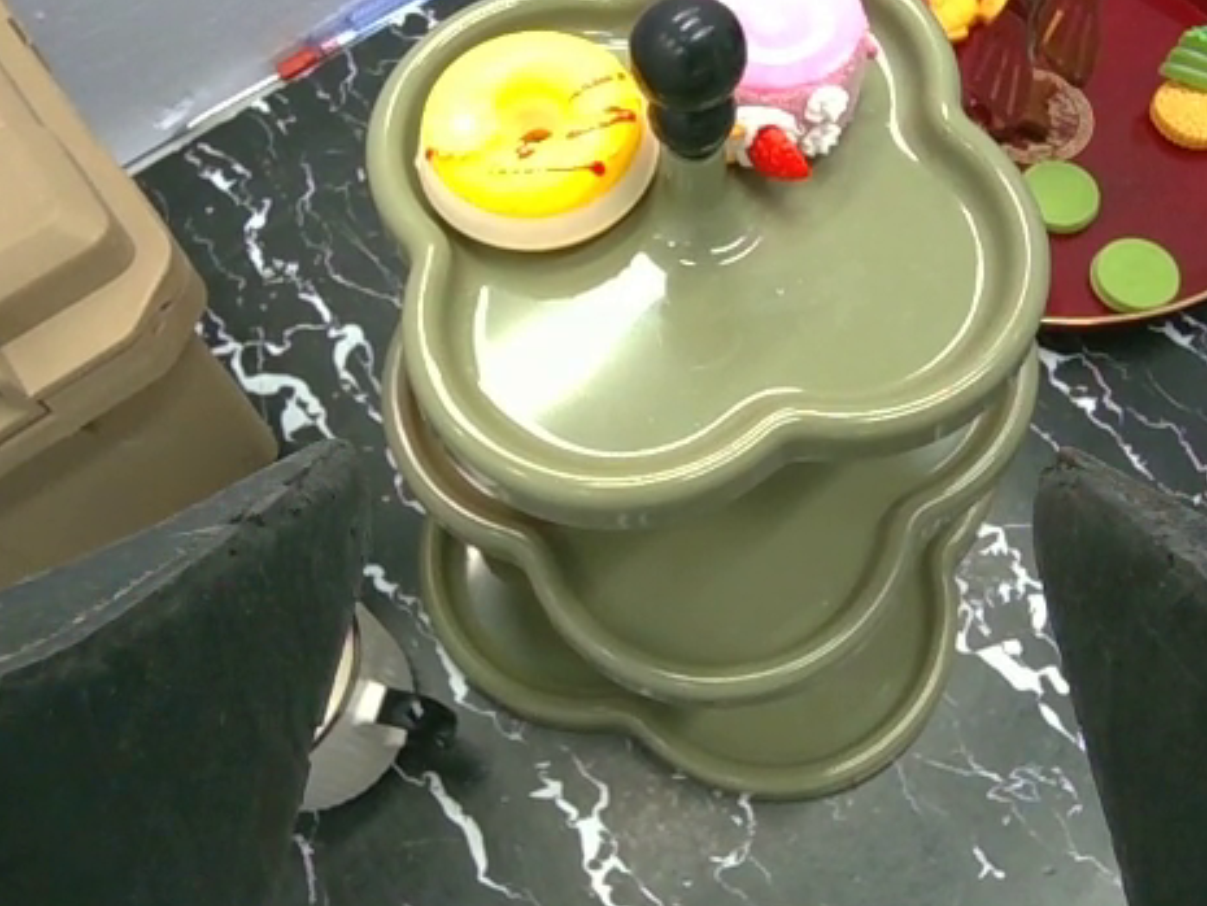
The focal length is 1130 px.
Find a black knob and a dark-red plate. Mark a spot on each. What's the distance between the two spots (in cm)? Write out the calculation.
Black knob: at (683, 42), depth ≈ 26.6 cm
Dark-red plate: at (1205, 201), depth ≈ 61.7 cm
Difference in the image plane ≈ 27.8 cm
Depth difference = 61.7 - 26.6 = 35.1 cm
Distance = sqrt(difference in the image plane^2 + depth difference^2) = sqrt(27.8^2 + 35.1^2) = 44.8 cm
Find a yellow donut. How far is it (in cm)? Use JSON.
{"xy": [538, 149], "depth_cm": 31.2}
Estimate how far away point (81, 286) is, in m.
0.380
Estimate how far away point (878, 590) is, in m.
0.379
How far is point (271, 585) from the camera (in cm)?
11.9
